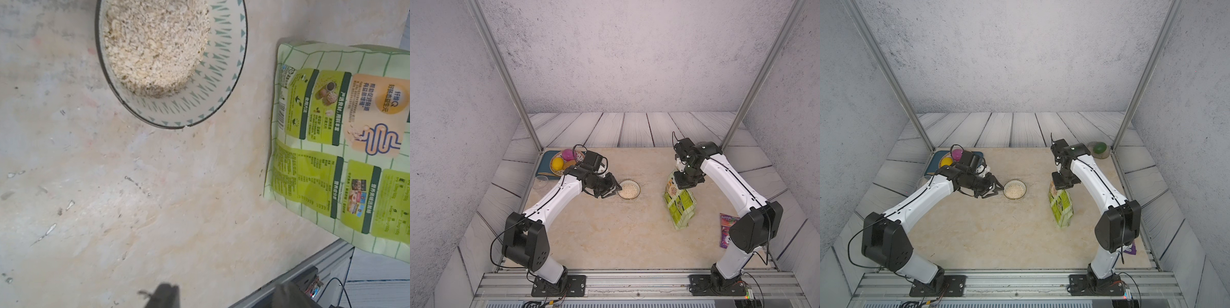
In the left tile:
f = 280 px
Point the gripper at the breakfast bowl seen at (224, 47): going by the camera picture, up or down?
Up
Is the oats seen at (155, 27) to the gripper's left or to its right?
Left
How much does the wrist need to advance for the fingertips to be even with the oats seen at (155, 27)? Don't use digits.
Thirteen centimetres
